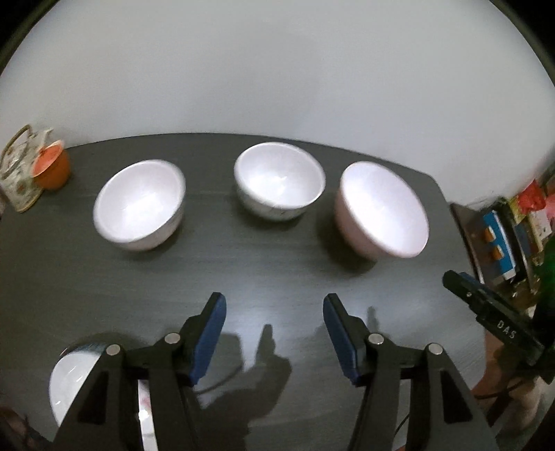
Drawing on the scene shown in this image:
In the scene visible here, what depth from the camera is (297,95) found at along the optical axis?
11.64 inches

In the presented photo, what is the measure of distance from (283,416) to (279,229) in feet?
0.777

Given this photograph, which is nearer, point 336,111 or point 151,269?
point 151,269

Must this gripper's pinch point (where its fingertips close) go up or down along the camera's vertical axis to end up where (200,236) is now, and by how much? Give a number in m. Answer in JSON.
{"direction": "up", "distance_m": 0.037}

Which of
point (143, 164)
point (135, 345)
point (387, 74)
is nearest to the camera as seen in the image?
point (135, 345)

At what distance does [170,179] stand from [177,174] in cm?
1.3

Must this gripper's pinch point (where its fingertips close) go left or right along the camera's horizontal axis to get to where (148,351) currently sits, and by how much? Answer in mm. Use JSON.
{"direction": "left", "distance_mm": 49}

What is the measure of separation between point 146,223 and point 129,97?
0.760 ft

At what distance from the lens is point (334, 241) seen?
0.977 feet

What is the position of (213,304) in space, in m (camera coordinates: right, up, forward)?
(-0.030, -0.032, 0.098)

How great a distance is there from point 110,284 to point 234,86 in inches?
13.04

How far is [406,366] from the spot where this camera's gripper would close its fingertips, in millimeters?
89

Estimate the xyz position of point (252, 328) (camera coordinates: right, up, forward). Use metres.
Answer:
(-0.026, -0.099, 0.221)

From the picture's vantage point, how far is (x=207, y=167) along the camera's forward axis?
1.011ft

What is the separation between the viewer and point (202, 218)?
10.51 inches

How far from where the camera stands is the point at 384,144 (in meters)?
0.394

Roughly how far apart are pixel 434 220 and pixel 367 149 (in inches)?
8.99

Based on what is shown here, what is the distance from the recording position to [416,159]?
1.408ft

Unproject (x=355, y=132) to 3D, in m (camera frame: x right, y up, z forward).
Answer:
(0.157, 0.211, 0.368)

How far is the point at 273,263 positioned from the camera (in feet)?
0.859

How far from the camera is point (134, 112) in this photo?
263mm

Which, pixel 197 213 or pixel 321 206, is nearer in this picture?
pixel 197 213

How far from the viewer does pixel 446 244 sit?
0.372 m

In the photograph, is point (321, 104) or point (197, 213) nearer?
point (197, 213)

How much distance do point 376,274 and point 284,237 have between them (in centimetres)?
14.8

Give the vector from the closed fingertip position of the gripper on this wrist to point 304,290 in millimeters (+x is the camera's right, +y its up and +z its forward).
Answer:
(35, -29, 124)

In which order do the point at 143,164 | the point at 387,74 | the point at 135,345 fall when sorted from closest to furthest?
the point at 135,345, the point at 143,164, the point at 387,74
